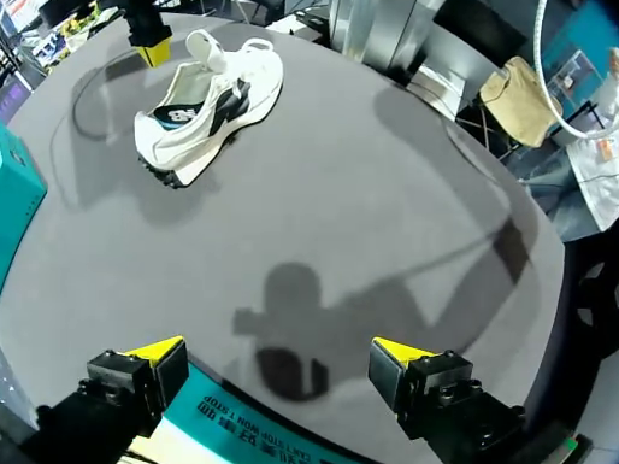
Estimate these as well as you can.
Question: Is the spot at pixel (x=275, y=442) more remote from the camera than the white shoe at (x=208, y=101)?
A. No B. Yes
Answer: A.

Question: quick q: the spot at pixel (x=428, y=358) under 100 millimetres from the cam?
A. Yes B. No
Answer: A.

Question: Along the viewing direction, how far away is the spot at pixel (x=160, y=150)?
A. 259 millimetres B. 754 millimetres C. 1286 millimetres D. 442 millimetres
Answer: A.

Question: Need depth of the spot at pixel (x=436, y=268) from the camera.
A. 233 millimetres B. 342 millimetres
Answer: B.

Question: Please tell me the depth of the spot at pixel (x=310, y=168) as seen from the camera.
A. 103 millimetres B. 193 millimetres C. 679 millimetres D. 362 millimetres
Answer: D.

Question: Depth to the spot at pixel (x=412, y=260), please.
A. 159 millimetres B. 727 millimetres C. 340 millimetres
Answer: C.

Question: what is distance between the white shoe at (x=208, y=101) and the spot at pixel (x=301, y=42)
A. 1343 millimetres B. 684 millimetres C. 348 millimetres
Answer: C.

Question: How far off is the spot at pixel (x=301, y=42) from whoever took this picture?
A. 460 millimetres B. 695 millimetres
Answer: A.

